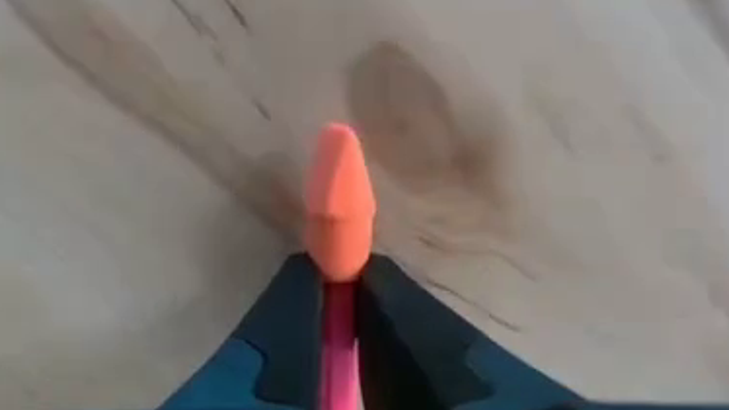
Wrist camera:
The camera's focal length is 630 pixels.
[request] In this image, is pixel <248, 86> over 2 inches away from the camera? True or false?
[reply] True
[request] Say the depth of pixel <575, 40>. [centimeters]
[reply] Its depth is about 11.6 centimeters.
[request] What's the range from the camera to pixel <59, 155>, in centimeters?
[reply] It's about 9.9 centimeters away.
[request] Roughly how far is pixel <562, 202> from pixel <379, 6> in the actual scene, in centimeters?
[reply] My estimate is 5.0 centimeters.
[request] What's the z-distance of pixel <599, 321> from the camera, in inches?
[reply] Depth: 5.2 inches.
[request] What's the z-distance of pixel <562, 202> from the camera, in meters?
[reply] Roughly 0.124 meters from the viewpoint.
